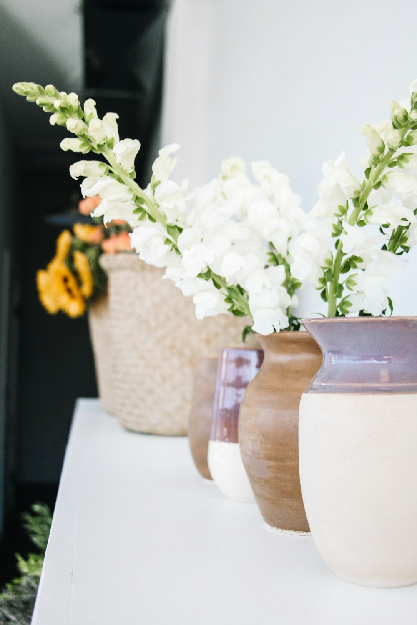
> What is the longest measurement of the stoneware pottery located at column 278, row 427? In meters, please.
~0.178 m
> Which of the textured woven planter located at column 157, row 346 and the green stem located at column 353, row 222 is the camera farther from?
the textured woven planter
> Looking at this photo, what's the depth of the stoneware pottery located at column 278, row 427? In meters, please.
~0.895 m
